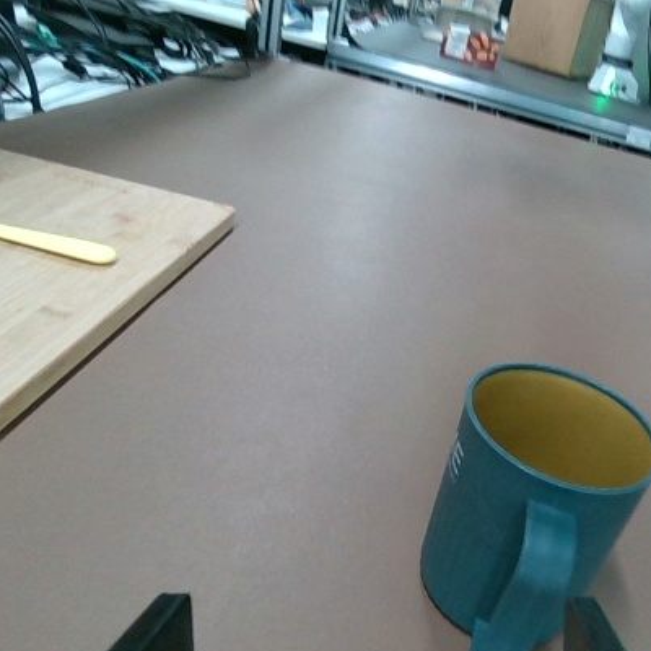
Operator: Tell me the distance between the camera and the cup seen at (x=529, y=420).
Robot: About 11.4 inches.
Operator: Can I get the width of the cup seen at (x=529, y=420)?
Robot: About 2.8 inches.
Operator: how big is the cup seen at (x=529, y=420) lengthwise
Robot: About 4.7 inches.
